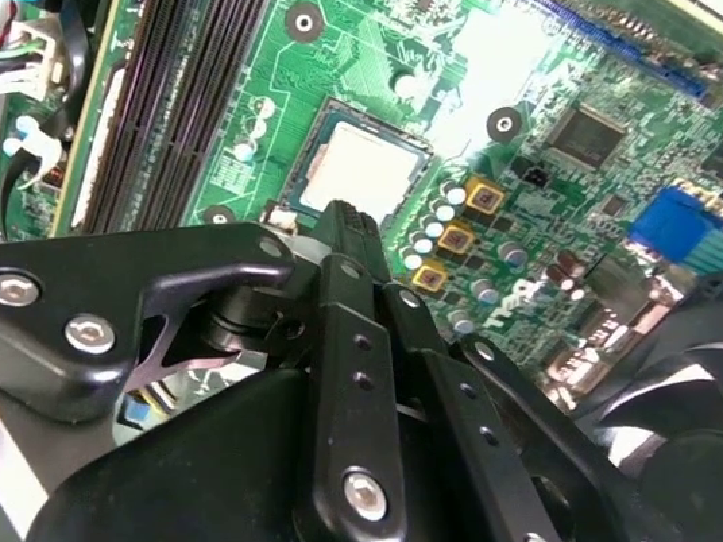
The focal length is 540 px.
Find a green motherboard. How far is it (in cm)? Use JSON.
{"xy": [418, 91], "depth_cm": 17.8}
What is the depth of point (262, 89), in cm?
17.8
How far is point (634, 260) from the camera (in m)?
0.208
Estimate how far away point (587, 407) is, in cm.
18.1
